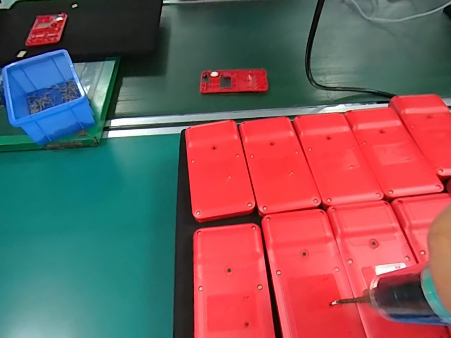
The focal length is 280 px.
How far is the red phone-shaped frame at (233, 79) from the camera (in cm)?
50.0
